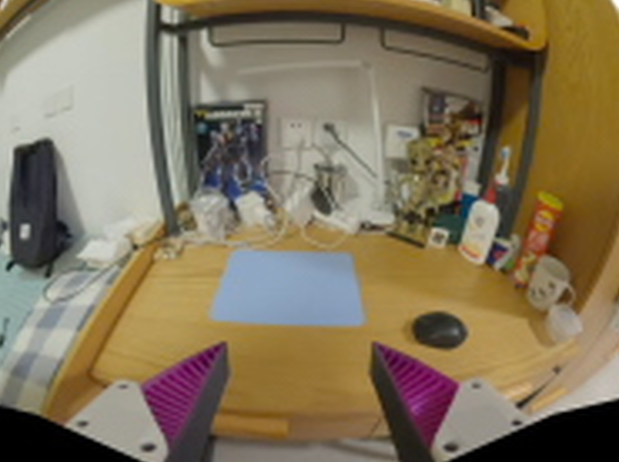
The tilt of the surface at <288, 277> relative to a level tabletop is 0°.
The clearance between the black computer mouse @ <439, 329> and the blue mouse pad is 8.7 centimeters.
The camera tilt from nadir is 59°.
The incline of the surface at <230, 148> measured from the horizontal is 90°.
